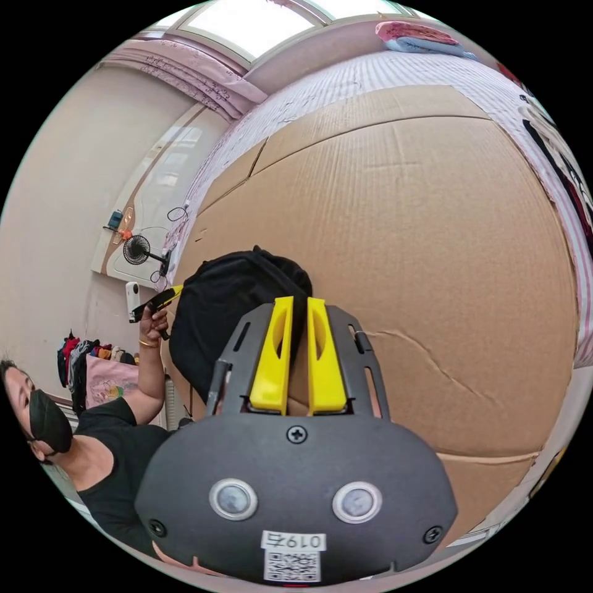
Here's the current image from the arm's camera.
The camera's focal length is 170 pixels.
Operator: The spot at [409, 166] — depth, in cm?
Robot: 18.9 cm
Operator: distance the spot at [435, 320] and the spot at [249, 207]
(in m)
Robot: 0.495 m
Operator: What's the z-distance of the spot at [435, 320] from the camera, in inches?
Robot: 5.7 in
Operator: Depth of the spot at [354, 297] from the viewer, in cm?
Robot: 20.7 cm
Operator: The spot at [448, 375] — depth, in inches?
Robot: 4.9 in
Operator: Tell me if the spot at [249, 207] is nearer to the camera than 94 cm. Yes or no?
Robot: yes
